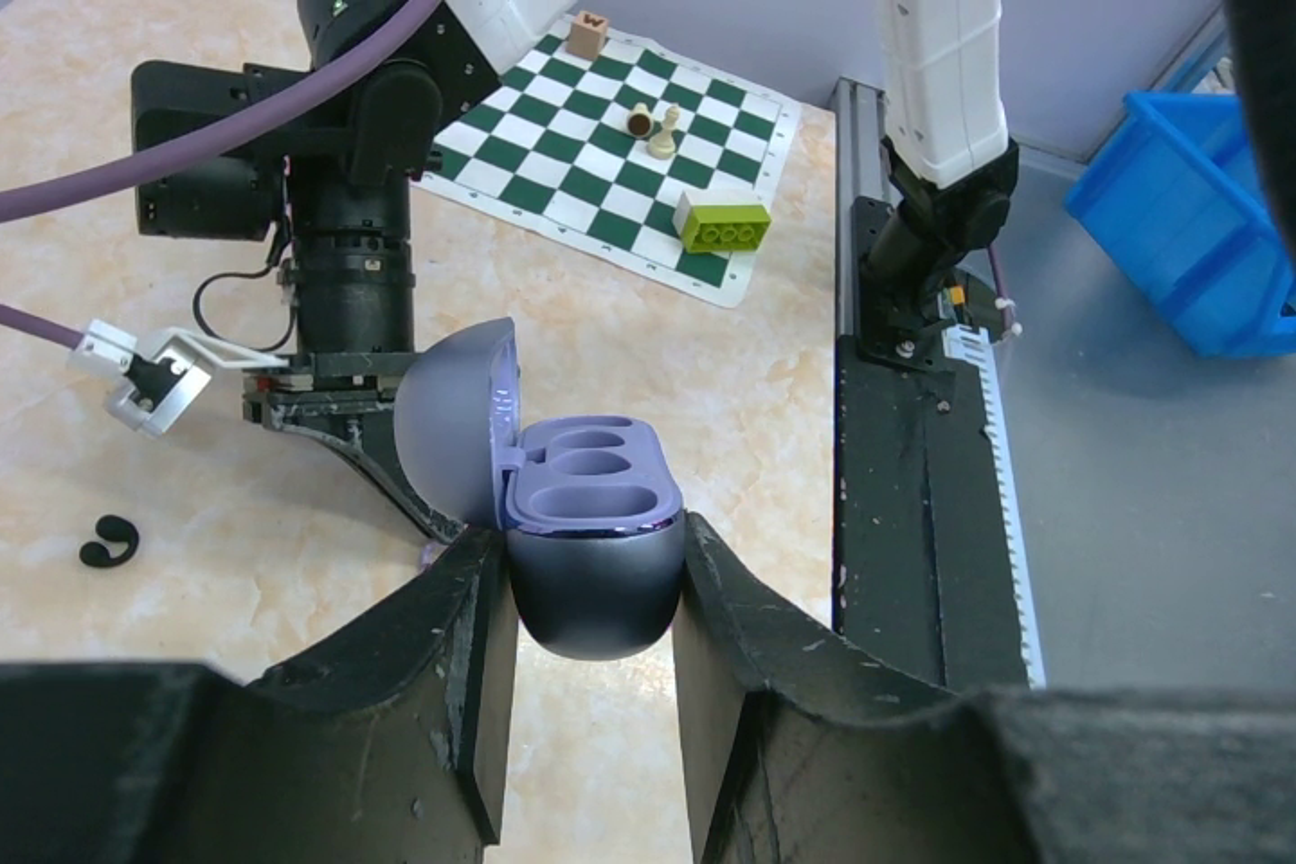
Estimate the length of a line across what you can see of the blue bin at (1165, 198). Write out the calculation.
Physical size ≈ 24.9 cm
Edges: (1130, 94), (1226, 356)
Size in the image = √((1226 − 1130)² + (356 − 94)²) = 279 px
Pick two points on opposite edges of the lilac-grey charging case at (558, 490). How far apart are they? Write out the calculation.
Physical size ≈ 5.6 cm
Edges: (439, 342), (666, 624)
Size in the image = √((666 − 439)² + (624 − 342)²) = 362 px
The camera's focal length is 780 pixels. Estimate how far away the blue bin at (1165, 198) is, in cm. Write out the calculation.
Distance = focal length × physical size ÷ size in the image = 780 × 24.9 ÷ 279 = 69.6 cm
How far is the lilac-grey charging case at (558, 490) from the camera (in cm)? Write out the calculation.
Distance = focal length × physical size ÷ size in the image = 780 × 5.6 ÷ 362 = 12.1 cm
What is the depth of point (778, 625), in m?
0.090
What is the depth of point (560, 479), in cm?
12.0
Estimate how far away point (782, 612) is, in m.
0.094
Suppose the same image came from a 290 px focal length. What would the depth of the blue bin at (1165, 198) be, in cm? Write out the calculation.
Distance = focal length × physical size ÷ size in the image = 290 × 24.9 ÷ 279 = 25.9 cm
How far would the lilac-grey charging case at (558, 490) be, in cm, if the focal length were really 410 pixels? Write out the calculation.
Distance = focal length × physical size ÷ size in the image = 410 × 5.6 ÷ 362 = 6.3 cm
